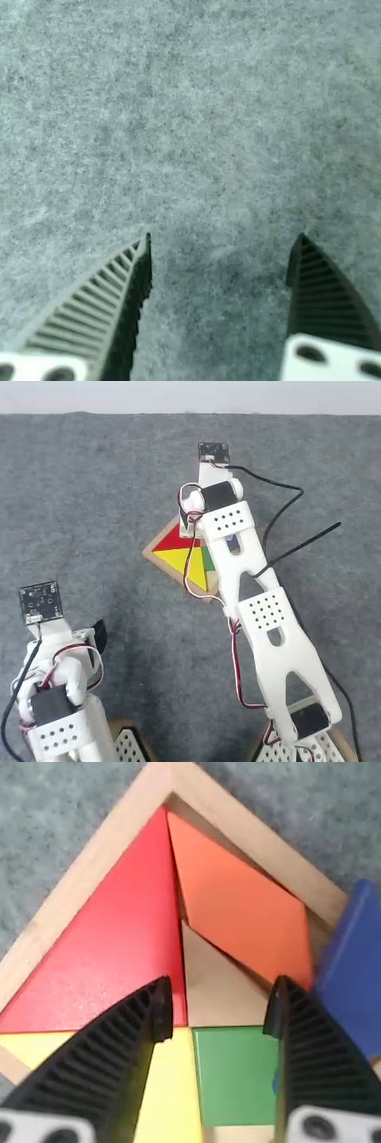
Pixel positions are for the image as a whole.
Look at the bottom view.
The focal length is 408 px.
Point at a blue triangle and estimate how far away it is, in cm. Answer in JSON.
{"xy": [367, 980], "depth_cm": 12.4}
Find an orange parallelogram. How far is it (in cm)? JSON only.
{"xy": [237, 909], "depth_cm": 13.2}
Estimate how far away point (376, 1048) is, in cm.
12.7
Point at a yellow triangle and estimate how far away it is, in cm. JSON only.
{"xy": [169, 1089], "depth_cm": 15.0}
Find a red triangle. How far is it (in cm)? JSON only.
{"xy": [115, 937], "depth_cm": 14.0}
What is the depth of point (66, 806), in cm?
14.2
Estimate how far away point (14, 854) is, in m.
0.149
